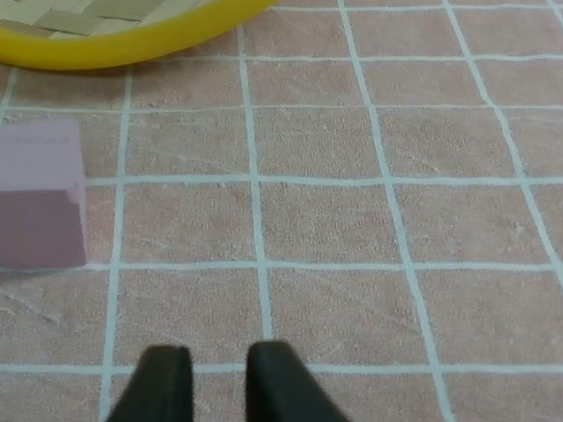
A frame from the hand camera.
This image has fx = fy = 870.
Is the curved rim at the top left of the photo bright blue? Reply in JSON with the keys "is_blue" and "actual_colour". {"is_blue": false, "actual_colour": "yellow"}
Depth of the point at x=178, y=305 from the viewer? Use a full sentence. The range from the camera to the point at x=178, y=305 is 275 mm.
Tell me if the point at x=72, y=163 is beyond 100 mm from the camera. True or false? true
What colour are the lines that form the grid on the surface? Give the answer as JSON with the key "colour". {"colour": "pale blue-green"}
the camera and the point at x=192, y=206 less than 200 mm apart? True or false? false
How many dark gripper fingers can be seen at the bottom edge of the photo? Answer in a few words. Two gripper fingers
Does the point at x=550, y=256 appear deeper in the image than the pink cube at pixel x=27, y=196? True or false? true
